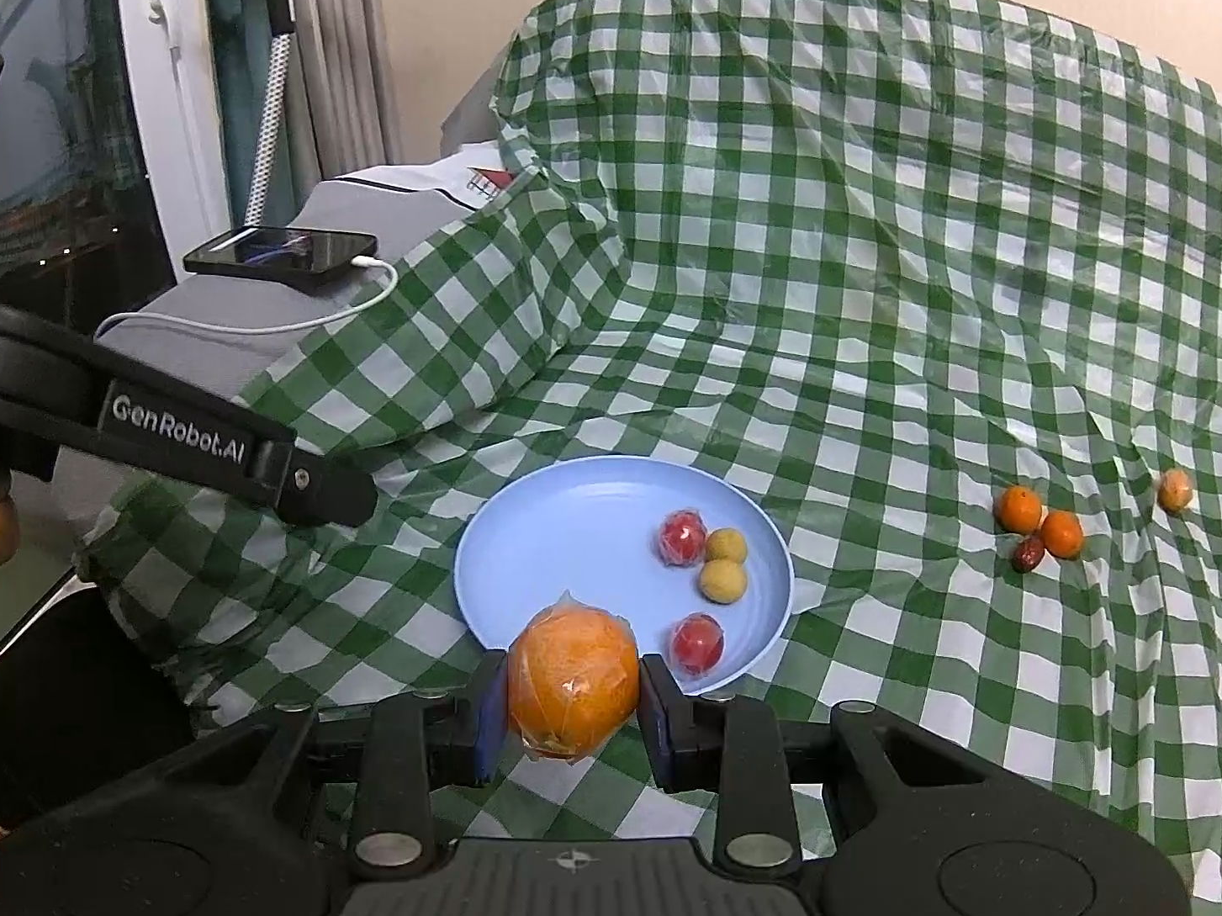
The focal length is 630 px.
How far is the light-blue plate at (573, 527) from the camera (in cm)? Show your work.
Actual span ≈ 19.8 cm
Edges: (466, 529), (791, 603)
Apparent span = sqrt((791 - 466)^2 + (603 - 529)^2) = 333 px
Depth = focal length * actual span / apparent span = 630 * 19.8 / 333 = 37.5 cm
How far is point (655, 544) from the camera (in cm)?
40.3
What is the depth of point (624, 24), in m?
0.557
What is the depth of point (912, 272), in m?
0.539
